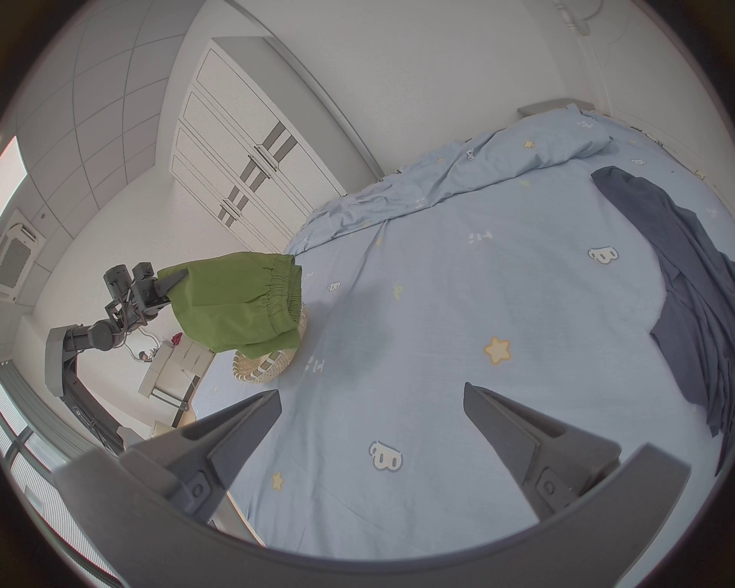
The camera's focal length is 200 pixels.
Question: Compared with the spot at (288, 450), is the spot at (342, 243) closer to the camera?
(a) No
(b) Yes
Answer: a

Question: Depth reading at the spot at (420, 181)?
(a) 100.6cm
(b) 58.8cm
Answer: b

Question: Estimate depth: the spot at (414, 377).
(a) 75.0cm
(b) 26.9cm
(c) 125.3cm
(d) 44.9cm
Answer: b

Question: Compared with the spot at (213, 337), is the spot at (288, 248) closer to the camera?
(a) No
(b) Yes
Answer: a

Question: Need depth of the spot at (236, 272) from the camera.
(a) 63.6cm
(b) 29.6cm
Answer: b

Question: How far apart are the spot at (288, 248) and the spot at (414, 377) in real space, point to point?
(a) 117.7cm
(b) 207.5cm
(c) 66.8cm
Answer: a

